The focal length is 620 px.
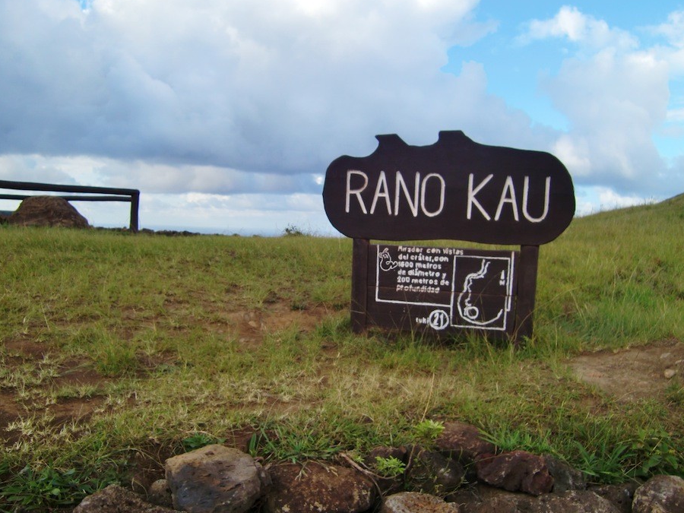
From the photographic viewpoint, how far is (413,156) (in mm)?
6070

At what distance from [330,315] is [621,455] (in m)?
3.37

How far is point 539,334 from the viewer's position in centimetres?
603

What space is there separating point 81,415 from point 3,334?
2057mm

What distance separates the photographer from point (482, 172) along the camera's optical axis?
5.97 m

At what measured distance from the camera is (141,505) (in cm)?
331

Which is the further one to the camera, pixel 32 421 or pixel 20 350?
pixel 20 350

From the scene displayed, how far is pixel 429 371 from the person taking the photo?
5347 mm

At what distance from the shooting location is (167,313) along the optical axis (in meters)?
6.57

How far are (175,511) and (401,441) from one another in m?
1.39

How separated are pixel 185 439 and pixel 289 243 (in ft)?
21.1

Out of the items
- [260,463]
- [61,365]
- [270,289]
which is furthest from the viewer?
[270,289]

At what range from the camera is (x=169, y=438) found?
3.91 metres

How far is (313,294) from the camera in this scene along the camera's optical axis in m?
7.39

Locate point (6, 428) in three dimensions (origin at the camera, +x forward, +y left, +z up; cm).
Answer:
(411, 223, -114)

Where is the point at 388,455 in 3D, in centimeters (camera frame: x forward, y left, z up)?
(370, -28, -118)

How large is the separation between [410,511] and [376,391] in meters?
1.29

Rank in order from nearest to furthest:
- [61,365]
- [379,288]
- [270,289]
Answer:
[61,365]
[379,288]
[270,289]

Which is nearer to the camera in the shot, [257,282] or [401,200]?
[401,200]

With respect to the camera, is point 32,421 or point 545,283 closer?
point 32,421

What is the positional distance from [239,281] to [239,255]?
1245mm

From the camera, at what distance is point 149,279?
7.57m

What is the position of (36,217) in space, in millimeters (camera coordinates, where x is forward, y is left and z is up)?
(12847, 6381, 809)
